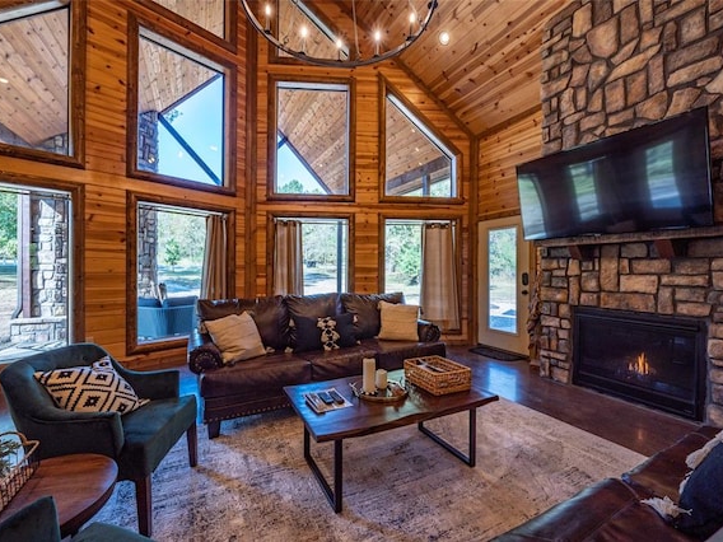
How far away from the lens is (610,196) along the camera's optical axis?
322 centimetres

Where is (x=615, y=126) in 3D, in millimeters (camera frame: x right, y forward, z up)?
(2420, 3421, 1384)

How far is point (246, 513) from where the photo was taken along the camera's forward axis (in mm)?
1808

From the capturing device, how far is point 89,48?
3645mm

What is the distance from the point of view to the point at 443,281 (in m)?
5.62

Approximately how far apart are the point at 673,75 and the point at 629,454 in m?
3.05

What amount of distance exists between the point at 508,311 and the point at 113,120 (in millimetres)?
5690

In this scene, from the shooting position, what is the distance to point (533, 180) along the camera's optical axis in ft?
12.6

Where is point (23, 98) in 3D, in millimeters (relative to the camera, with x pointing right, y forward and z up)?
(-3503, 3436, 1786)

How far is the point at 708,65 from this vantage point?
2821mm

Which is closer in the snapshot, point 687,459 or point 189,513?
point 687,459

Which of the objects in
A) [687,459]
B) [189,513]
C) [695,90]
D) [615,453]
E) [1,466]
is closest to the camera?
[1,466]

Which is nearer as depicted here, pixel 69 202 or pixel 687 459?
pixel 687 459

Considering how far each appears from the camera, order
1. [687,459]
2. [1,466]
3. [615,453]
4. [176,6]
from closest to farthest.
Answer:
1. [1,466]
2. [687,459]
3. [615,453]
4. [176,6]

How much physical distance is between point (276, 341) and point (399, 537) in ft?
6.81

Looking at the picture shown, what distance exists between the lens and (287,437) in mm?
2605

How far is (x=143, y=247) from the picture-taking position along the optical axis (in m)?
4.31

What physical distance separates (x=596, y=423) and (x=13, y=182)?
18.7 ft

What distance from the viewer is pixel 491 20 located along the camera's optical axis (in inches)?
166

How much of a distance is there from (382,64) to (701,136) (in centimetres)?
416

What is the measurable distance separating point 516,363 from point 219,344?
12.3 ft

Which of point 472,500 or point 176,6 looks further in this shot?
point 176,6

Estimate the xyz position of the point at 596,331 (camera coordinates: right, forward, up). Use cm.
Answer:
(241, 368, -62)
